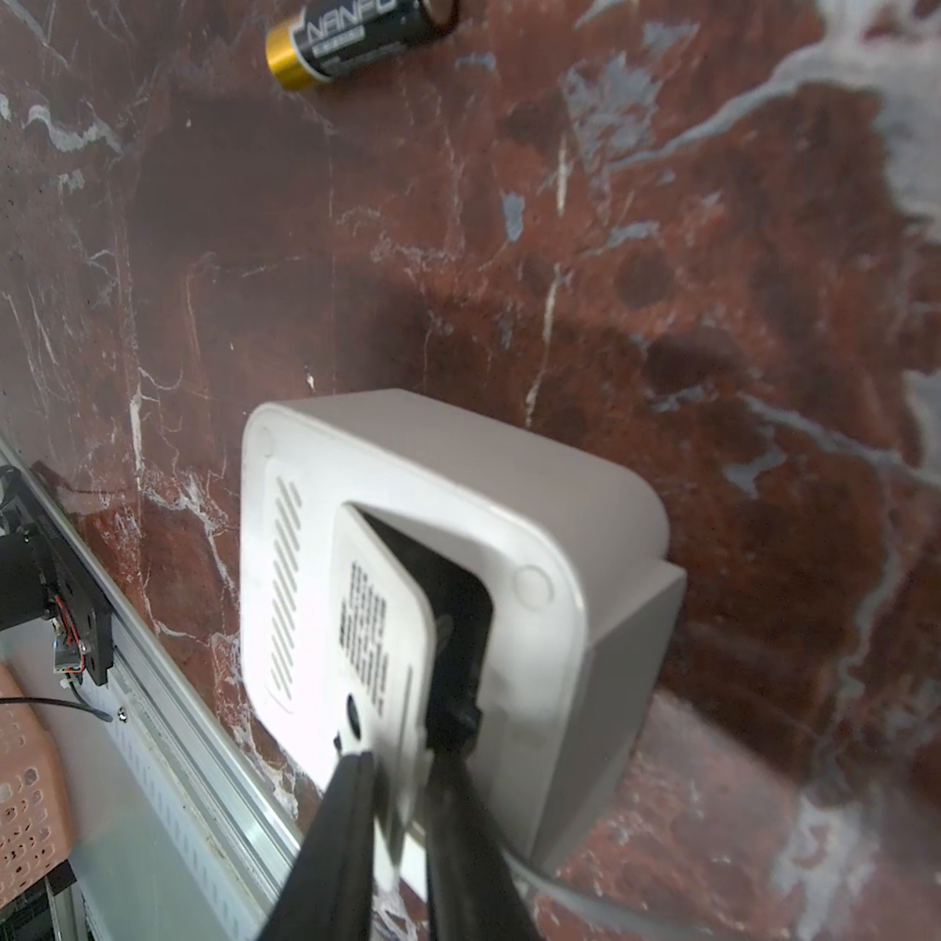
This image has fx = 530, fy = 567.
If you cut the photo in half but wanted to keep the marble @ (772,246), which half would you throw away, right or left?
left
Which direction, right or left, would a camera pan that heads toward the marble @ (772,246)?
right
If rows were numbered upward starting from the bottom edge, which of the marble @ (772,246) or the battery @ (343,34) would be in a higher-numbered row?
the battery
